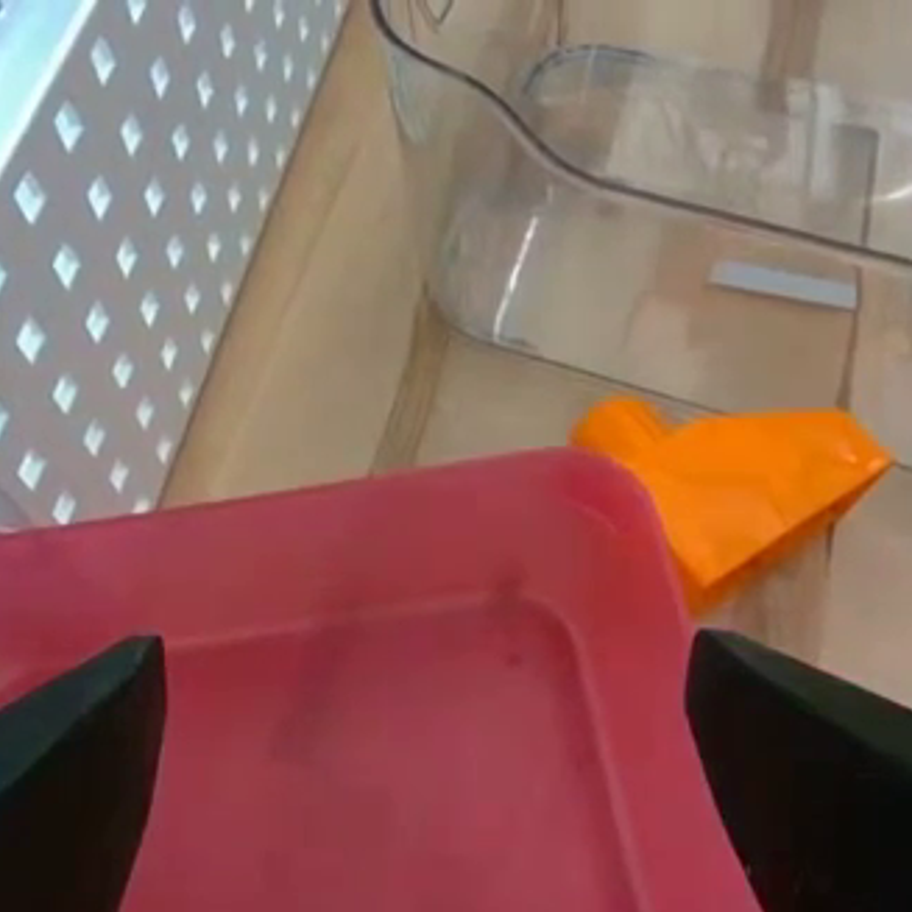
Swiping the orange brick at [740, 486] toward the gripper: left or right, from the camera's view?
left
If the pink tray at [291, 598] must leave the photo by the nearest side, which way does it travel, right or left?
left
